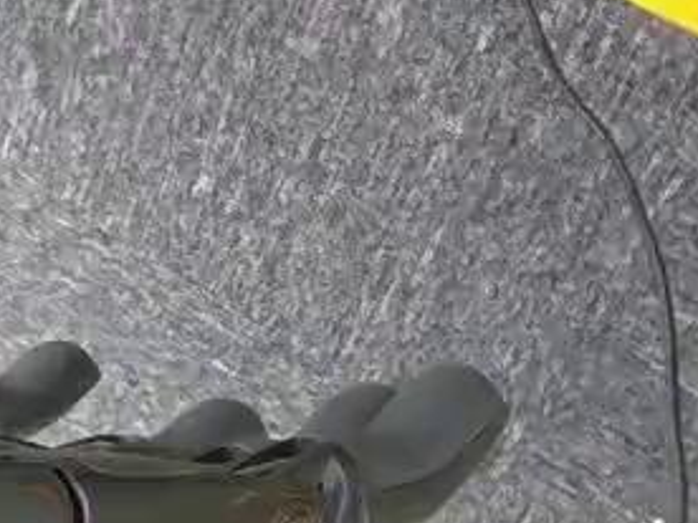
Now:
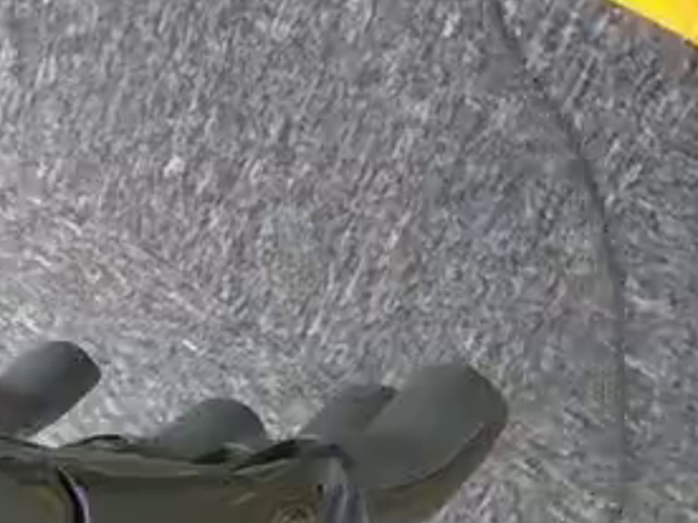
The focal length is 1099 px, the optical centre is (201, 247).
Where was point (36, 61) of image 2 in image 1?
[61, 82]
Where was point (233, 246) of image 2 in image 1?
[264, 265]
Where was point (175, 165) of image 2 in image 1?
[204, 184]
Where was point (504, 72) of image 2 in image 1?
[539, 85]
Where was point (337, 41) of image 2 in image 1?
[368, 57]
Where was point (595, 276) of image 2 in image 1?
[636, 292]
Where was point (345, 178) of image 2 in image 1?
[377, 195]
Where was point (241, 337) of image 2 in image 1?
[273, 358]
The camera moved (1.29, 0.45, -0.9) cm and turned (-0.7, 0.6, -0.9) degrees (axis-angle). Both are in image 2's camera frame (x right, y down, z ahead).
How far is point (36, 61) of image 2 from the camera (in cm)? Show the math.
In image 1: (61, 82)
Lens distortion: small
Corrected for the turn = (61, 82) rotated by (0.7, -0.6, 0.9) degrees = (52, 66)
Parallax in x = 52 - 36 = 16 px
Pixels from centre = 52 - 201 = -149 px
Depth = (focal length · move right - pixels from centre · move ahead) / parallax = (1099 · 1.29 - (-149) · (-0.9)) / 16 = (1417.71 - 134.1) / 16 = 1283.61 / 16 = 80.2 cm
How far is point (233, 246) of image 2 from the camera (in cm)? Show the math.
In image 1: (264, 265)
Lens distortion: small
Corrected for the turn = (264, 265) rotated by (0.7, -0.6, 0.9) degrees = (252, 252)
Parallax in x = 252 - 233 = 19 px
Pixels from centre = 252 - 201 = 51 px
Depth = (focal length · move right - pixels from centre · move ahead) / parallax = (1099 · 1.29 - 51 · (-0.9)) / 19 = (1417.71 - (-45.9)) / 19 = 1463.61 / 19 = 77.0 cm
